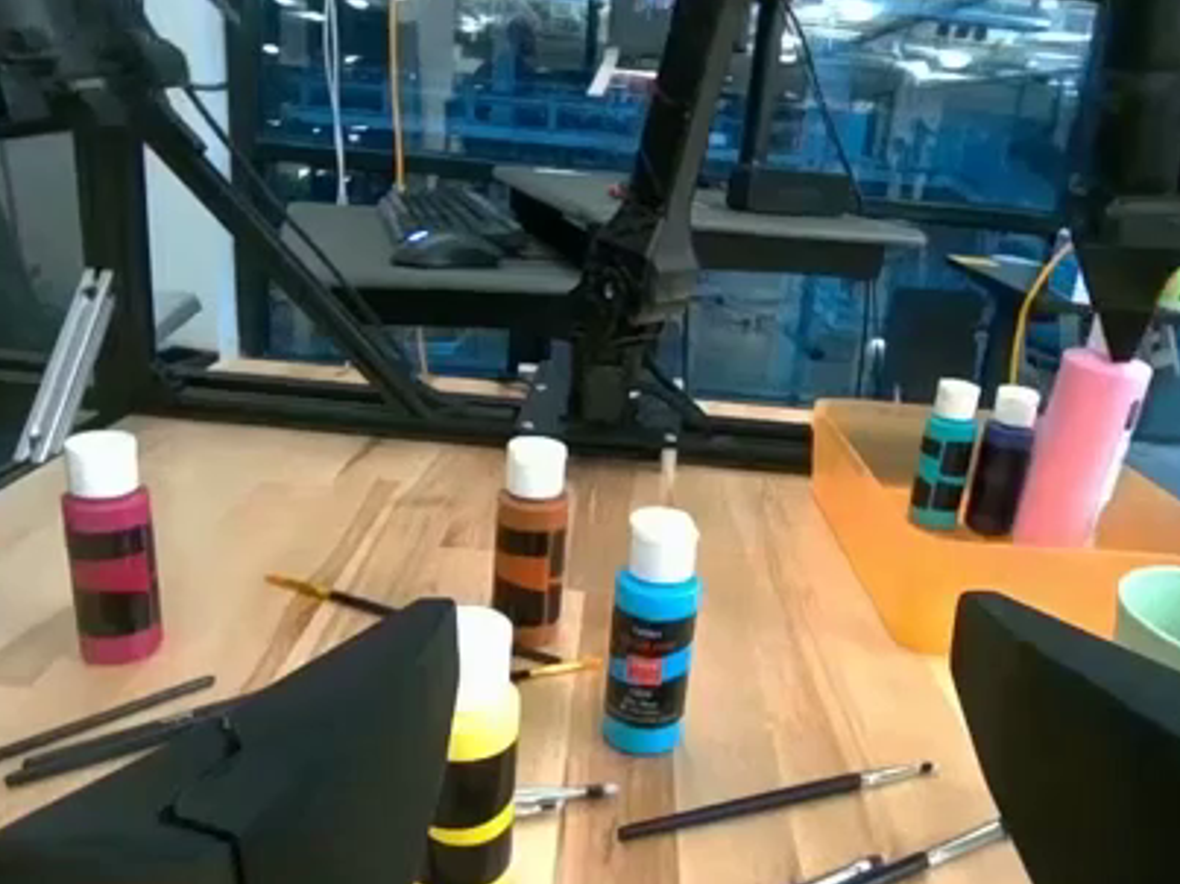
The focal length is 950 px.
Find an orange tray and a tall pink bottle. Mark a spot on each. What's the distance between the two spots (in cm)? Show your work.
Orange tray: at (917, 566), depth ≈ 47.2 cm
Tall pink bottle: at (1099, 390), depth ≈ 55.8 cm
Offset across the image ≈ 16.4 cm
Depth offset = 55.8 - 47.2 = 8.6 cm
Total distance = √(offset across the image² + depth offset²) = √(16.4² + 8.6²) = 18.5 cm
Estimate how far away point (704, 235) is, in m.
1.232
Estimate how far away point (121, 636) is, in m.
0.412
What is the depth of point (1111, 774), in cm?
7.8
